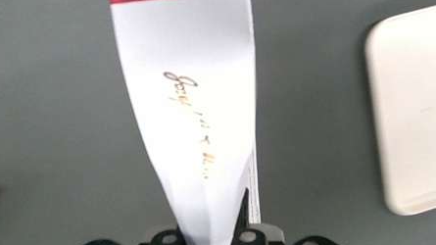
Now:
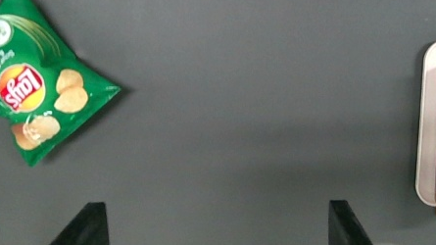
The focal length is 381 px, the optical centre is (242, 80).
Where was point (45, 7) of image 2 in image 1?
out of view
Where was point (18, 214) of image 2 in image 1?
out of view
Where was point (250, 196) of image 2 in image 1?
out of view
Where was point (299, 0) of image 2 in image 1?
hidden
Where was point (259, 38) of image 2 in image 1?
hidden
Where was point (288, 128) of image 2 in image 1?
hidden
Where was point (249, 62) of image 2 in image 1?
hidden
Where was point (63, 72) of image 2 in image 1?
out of view
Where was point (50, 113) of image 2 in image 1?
out of view
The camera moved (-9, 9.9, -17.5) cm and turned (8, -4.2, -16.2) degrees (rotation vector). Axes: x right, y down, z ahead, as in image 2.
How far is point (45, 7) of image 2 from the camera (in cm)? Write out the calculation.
Same point in image 1: out of view, so can't triangulate
Depth: about 53.1 cm
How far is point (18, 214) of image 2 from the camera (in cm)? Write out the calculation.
Same point in image 1: out of view, so can't triangulate
Depth: about 56.0 cm
